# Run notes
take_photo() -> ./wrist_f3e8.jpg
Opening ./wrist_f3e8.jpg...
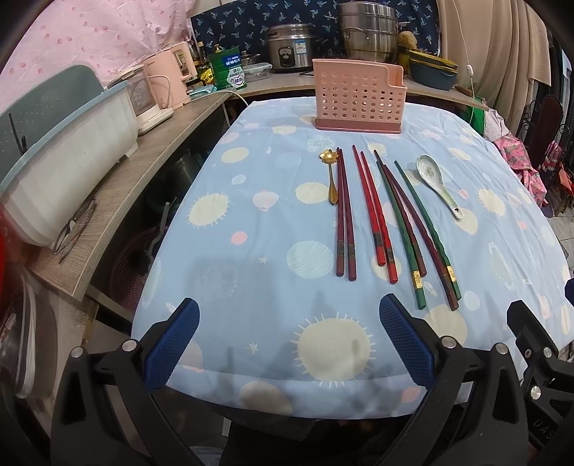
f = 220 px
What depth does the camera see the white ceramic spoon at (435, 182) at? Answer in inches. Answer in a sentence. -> The white ceramic spoon at (435, 182) appears at a camera distance of 10.7 inches.
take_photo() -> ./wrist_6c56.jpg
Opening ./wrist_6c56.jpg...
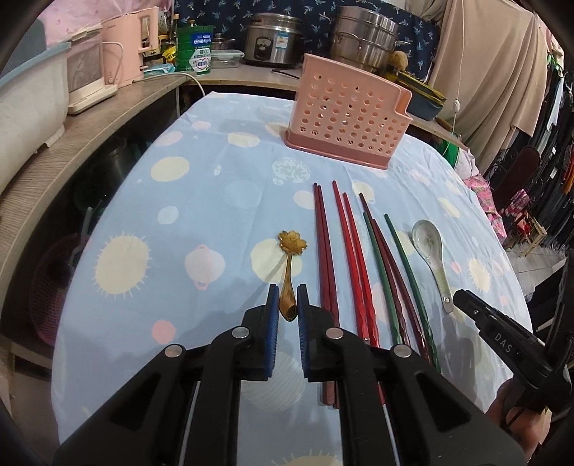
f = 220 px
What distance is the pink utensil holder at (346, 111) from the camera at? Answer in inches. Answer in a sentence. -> The pink utensil holder at (346, 111) appears at a camera distance of 10.5 inches.
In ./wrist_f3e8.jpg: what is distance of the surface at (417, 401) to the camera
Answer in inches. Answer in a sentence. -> The distance between the camera and the surface at (417, 401) comes out to 4.7 inches.
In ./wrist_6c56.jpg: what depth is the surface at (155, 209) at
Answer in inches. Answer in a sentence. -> From the lens, the surface at (155, 209) is about 7.9 inches away.
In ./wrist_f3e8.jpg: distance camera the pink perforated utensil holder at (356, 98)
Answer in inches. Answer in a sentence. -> The pink perforated utensil holder at (356, 98) lies at roughly 13.5 inches from the camera.
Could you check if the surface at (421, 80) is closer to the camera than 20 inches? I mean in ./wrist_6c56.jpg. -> nope
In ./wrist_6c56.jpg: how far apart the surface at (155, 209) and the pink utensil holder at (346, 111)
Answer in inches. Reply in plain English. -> Straight-line distance, the surface at (155, 209) to the pink utensil holder at (346, 111): 10.6 inches.
